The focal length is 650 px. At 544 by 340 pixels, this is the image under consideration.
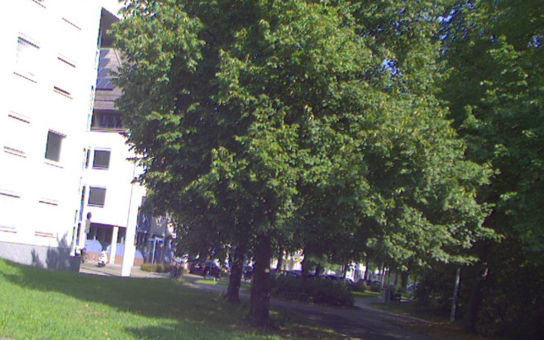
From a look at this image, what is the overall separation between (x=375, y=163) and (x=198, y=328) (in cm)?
437

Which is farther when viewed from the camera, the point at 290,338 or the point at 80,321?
the point at 290,338

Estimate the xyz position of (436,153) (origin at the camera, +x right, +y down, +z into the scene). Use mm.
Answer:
(2549, -221, 11224)

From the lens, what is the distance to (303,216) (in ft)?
39.5

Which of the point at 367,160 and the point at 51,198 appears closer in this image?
the point at 367,160

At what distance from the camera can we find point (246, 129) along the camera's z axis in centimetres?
1209

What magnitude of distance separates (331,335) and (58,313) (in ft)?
22.8

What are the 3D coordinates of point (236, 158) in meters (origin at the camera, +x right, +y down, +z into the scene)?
(-0.70, -0.20, 12.37)

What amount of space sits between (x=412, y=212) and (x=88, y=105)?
2059 cm

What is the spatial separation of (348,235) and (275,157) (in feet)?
6.29

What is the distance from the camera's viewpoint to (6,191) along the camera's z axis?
25023mm

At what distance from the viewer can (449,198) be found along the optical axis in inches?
442

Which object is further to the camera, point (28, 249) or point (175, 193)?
point (28, 249)

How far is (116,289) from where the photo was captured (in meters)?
21.1

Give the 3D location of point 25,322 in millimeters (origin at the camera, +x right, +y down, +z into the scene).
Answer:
(-3774, 2245, 9417)

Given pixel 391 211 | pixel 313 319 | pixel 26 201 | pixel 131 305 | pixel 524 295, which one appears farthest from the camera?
pixel 26 201

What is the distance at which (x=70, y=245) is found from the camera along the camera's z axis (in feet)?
96.2

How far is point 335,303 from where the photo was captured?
28295 mm

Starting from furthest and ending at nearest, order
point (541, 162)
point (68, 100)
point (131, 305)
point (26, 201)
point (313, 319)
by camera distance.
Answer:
point (68, 100) > point (26, 201) > point (313, 319) > point (131, 305) > point (541, 162)

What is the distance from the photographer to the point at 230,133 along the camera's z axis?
1243 cm

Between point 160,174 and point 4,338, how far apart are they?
5.32m

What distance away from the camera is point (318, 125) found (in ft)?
40.1

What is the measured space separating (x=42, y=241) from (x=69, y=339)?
20616 mm
